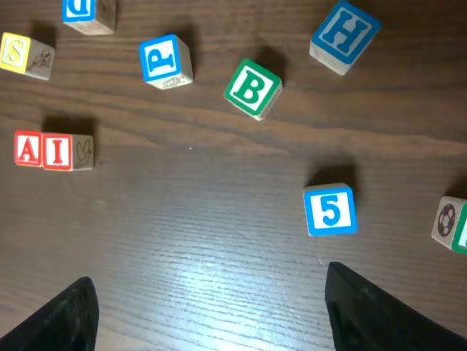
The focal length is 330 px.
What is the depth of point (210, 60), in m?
0.255
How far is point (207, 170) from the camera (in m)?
0.263
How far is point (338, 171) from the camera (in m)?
0.235
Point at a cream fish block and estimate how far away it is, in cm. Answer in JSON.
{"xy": [27, 56], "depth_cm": 26.8}
